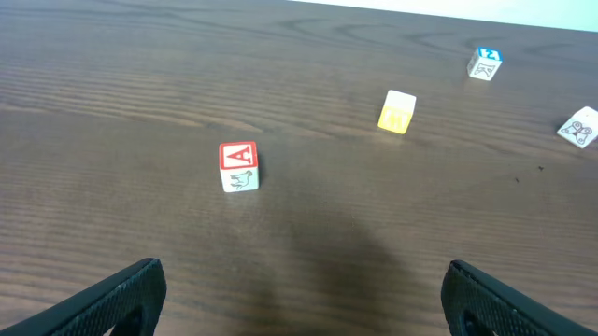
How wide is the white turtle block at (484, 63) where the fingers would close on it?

Just about 0.04 meters.

